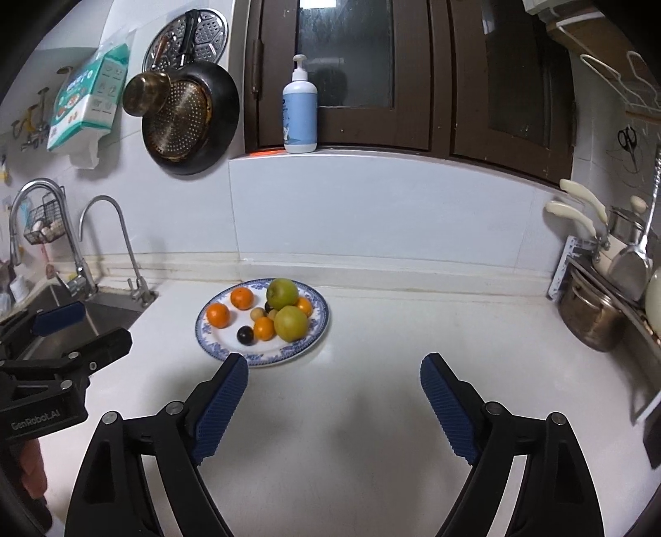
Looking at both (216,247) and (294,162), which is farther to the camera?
(216,247)

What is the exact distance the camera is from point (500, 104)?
334 mm

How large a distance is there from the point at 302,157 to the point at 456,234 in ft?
1.007

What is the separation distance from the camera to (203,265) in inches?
19.16

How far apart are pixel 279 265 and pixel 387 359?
0.266 metres

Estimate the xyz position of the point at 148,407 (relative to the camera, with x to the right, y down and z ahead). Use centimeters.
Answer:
(-23.8, 15.8, 23.2)

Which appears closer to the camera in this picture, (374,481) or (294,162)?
(374,481)

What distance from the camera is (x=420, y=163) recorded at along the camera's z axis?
36.9 cm

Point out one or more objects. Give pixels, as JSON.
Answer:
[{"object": "pot rack", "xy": [635, 316]}]

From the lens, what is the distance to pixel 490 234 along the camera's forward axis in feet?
1.371

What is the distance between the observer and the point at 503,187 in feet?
1.202

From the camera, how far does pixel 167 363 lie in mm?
300

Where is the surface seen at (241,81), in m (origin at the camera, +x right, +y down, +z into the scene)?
(-0.173, -0.374, 0.336)

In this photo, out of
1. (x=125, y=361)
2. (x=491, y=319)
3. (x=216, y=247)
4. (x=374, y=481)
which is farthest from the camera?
(x=216, y=247)

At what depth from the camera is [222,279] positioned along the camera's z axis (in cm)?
49.7

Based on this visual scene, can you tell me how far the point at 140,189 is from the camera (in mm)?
410

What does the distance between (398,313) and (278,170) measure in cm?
31.6

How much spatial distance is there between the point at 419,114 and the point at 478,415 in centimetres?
48.5
